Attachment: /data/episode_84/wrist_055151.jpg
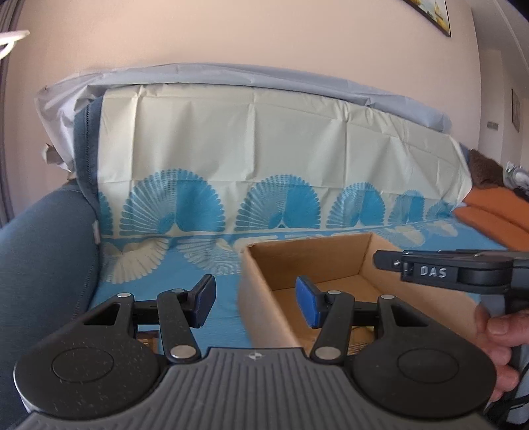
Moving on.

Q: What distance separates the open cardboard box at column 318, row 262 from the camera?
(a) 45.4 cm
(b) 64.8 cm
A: a
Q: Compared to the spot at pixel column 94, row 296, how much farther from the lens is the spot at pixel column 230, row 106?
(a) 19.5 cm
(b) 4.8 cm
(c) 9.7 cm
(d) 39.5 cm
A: a
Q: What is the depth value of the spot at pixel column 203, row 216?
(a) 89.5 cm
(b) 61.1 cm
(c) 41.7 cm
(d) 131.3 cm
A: b
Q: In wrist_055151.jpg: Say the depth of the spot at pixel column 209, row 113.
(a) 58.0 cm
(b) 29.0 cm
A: a
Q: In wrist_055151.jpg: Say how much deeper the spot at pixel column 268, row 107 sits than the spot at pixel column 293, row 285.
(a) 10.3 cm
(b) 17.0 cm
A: b
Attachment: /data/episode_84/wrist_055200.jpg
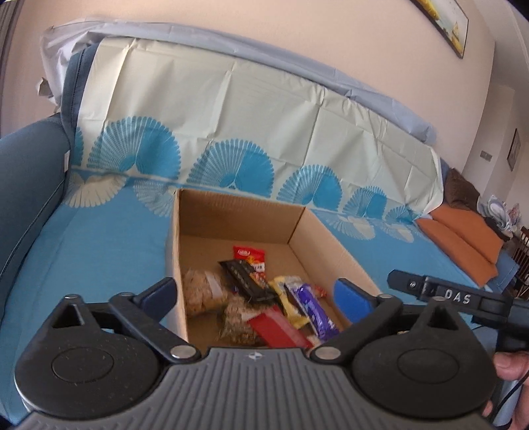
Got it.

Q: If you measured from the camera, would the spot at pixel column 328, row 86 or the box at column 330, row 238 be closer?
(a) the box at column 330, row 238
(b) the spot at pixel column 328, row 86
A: a
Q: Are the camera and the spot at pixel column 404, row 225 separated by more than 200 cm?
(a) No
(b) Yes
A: a
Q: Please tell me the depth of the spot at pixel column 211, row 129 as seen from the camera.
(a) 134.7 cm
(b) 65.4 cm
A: b
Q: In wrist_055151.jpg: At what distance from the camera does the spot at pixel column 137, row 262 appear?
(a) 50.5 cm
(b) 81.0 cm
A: a
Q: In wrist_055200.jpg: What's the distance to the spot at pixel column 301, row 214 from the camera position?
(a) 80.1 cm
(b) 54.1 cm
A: b
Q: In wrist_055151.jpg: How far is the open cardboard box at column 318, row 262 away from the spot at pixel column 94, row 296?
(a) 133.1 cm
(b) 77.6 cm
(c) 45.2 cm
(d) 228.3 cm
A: c
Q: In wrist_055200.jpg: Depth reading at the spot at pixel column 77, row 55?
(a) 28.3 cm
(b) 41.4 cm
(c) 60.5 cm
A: b
